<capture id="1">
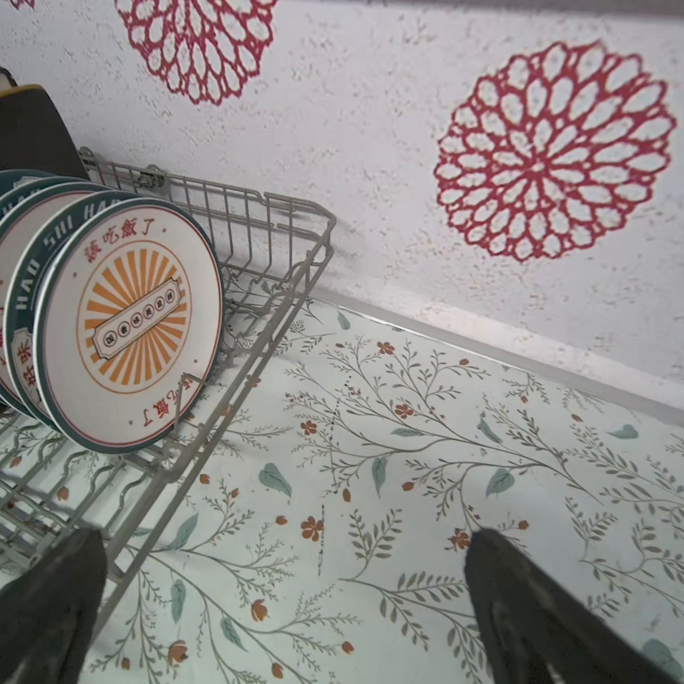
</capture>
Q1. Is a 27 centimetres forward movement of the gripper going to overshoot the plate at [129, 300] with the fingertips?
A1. Yep

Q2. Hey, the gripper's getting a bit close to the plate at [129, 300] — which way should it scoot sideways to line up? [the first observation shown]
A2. Left

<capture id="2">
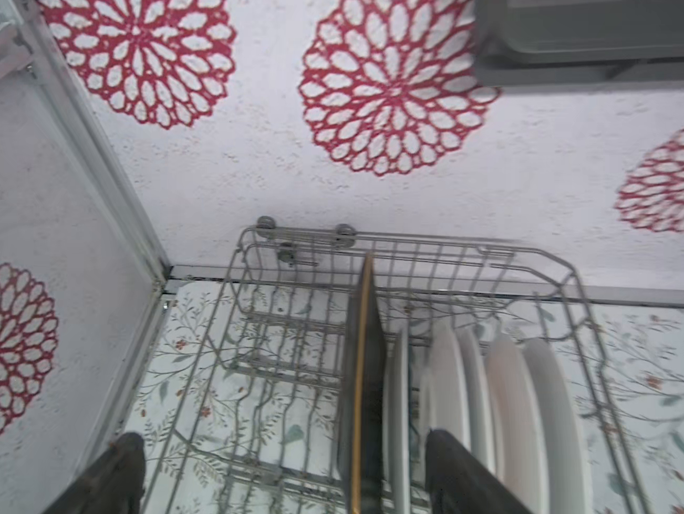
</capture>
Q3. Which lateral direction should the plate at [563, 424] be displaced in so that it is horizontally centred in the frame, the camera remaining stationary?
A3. Left

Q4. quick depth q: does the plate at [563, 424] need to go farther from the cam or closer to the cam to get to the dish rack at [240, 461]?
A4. Farther

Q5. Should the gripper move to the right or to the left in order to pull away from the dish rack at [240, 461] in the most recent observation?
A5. Right

